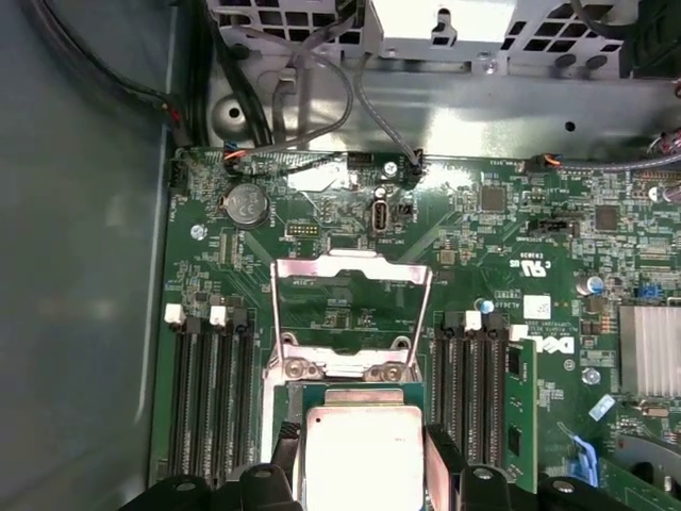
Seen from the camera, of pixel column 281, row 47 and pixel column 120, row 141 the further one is pixel column 281, row 47.
